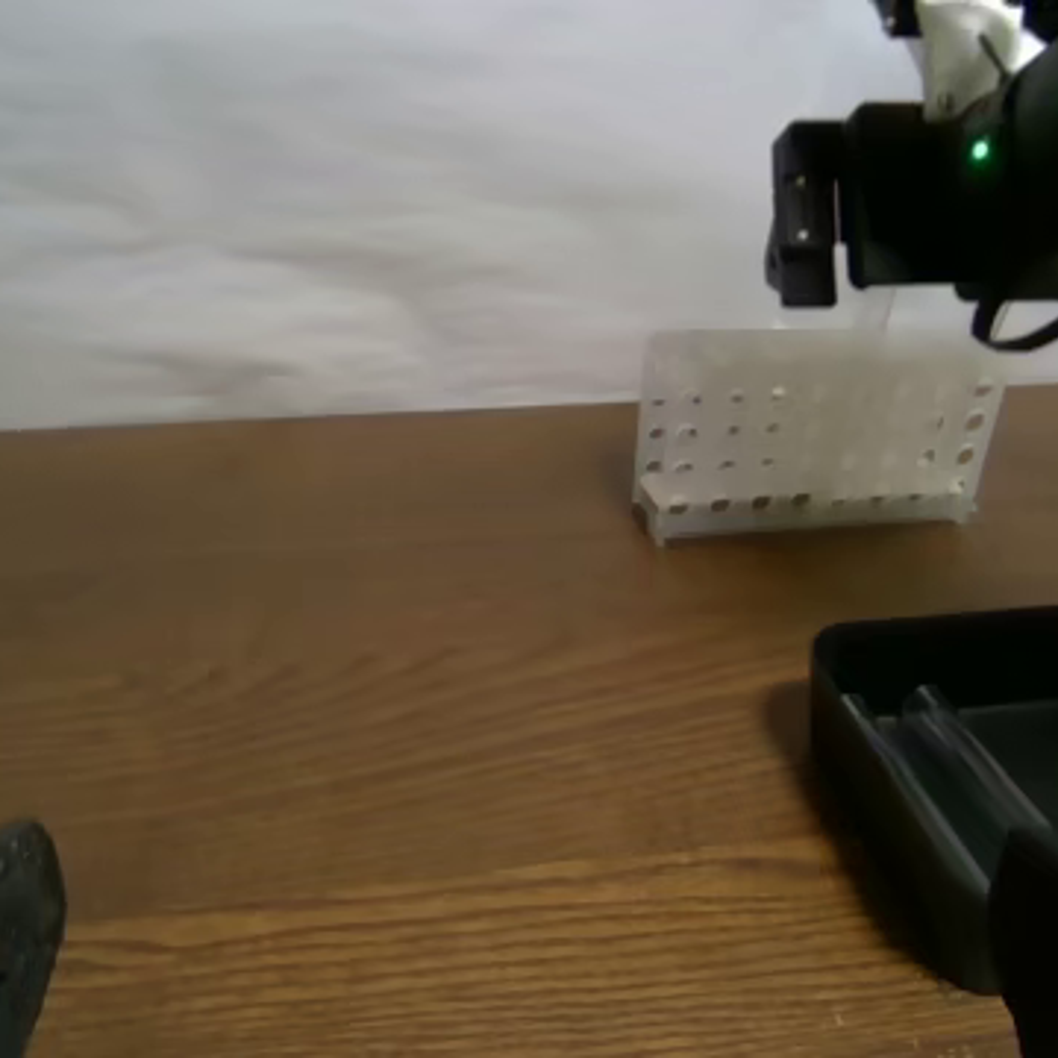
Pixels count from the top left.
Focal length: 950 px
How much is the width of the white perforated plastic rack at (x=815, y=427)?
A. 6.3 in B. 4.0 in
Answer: B. 4.0 in
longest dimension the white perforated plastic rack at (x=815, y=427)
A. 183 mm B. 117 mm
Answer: A. 183 mm
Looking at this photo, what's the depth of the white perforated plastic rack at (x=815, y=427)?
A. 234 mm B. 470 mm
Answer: B. 470 mm
